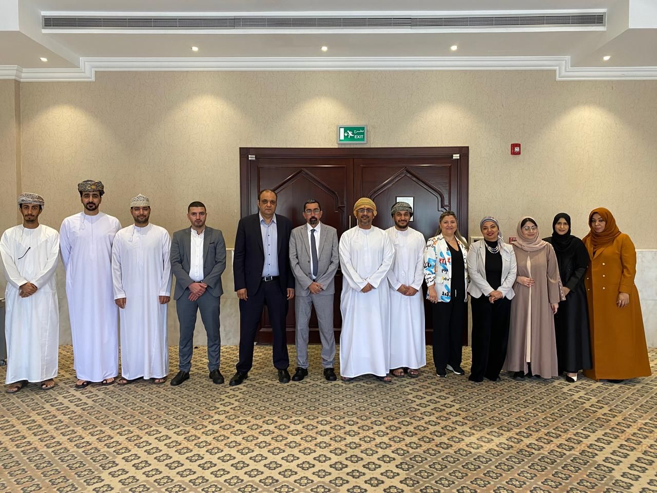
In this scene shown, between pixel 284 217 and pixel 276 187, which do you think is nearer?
pixel 284 217

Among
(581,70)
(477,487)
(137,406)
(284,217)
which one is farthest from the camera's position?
(581,70)

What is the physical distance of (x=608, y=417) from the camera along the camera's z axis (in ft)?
12.1

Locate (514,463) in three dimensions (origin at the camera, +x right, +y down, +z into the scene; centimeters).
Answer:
(116, 135, 299)

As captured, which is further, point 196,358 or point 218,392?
point 196,358

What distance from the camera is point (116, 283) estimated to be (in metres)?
4.45

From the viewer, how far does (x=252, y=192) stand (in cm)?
586

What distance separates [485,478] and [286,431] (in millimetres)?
1372

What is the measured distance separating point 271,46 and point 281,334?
10.4 feet

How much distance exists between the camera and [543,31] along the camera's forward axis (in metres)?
4.91

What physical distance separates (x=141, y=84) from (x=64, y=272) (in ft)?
8.13

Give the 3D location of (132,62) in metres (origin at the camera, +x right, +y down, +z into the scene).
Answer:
(-2.35, -2.20, 5.77)

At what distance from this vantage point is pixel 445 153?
19.1 feet

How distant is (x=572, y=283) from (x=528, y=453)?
198cm

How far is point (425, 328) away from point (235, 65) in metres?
3.96

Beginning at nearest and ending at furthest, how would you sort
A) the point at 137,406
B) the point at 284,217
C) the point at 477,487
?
the point at 477,487 < the point at 137,406 < the point at 284,217

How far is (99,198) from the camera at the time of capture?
15.1 ft

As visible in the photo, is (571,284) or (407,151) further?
(407,151)

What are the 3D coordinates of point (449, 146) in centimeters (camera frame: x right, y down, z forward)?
(146, -122, 582)

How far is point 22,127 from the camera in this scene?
582 cm

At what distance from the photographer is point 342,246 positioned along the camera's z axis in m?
4.59

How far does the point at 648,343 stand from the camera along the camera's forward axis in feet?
19.1

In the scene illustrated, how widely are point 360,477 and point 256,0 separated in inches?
165
